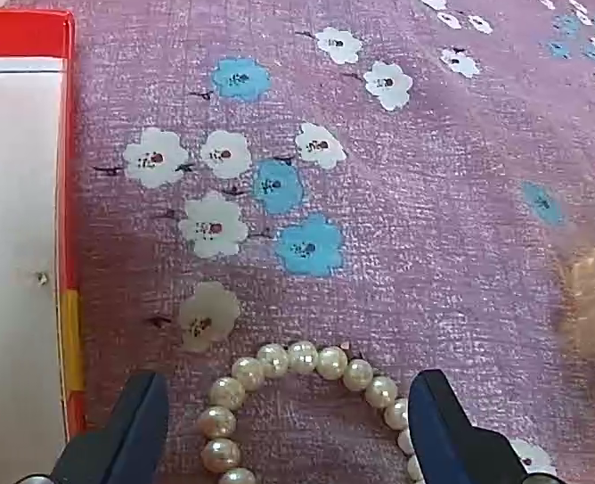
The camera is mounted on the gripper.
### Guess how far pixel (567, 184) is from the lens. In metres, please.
About 0.253 m from the camera.

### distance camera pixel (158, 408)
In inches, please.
It's 4.2 in away.

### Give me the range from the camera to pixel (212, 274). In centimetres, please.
I'd say 16.9 cm.

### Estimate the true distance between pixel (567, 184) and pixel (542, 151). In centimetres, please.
The distance is about 2.2 cm.

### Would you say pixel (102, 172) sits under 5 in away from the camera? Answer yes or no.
no

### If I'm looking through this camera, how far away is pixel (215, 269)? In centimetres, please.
Its depth is about 17.0 cm.

